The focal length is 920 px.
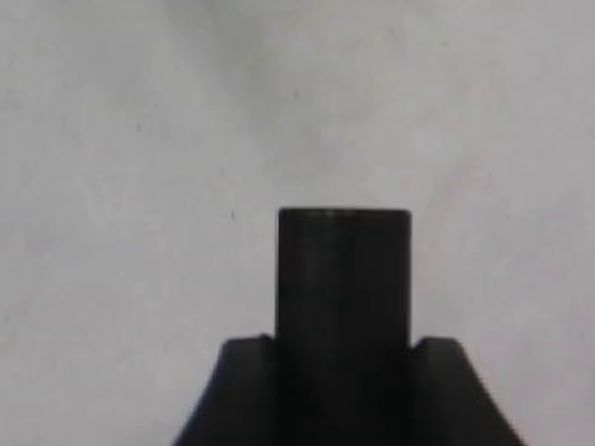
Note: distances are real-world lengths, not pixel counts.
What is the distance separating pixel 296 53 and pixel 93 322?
0.133m

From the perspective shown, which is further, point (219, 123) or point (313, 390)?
point (219, 123)

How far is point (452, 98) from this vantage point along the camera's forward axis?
1.250 ft

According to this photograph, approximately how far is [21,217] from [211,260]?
74mm

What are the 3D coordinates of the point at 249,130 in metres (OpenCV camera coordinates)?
(-0.019, -0.037, 0.374)

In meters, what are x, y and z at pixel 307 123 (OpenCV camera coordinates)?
(0.004, -0.040, 0.376)

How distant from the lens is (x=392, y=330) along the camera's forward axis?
11.5cm

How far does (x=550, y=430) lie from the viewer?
36.7 cm

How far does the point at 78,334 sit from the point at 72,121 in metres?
0.082

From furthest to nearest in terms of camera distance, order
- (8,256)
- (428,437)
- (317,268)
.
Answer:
(8,256), (317,268), (428,437)

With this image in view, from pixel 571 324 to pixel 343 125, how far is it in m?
0.121

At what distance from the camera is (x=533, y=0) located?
388mm

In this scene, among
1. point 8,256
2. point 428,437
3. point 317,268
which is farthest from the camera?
point 8,256

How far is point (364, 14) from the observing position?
0.383m

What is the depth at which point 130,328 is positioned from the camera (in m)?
0.363

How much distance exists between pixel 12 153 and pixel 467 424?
30.5 centimetres

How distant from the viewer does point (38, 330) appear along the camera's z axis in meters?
0.361

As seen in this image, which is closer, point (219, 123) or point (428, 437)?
point (428, 437)

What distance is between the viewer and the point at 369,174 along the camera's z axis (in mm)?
375

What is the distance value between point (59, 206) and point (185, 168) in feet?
0.164

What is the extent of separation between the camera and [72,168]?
1.207 feet

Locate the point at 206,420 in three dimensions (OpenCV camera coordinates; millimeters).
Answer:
(-9, 20, 97)

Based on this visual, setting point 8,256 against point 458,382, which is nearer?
point 458,382
